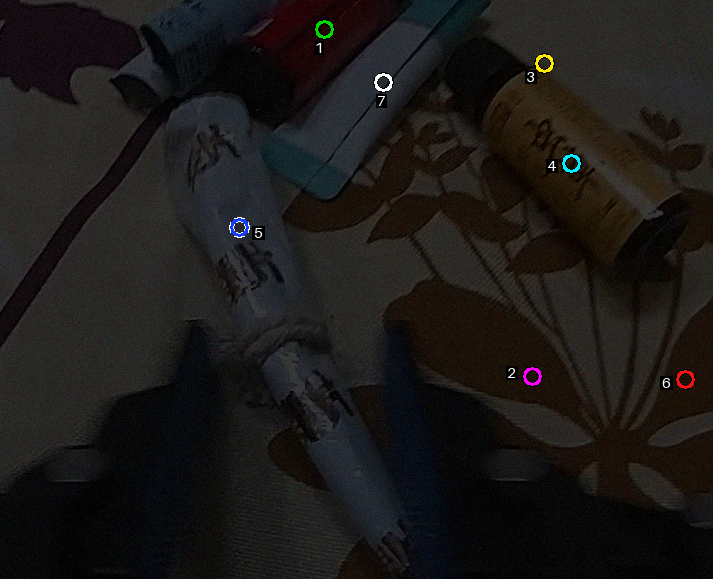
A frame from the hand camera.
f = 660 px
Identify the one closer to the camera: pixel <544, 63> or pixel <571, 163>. pixel <571, 163>
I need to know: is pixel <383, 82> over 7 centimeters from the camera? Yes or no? yes
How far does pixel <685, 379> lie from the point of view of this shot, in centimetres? 13.4 centimeters
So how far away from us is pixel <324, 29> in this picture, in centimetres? 15.9 centimeters
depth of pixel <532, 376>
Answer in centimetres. 13.3 centimeters
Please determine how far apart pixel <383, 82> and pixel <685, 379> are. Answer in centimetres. 10.3 centimeters
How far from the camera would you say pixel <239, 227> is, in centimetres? 12.5 centimeters
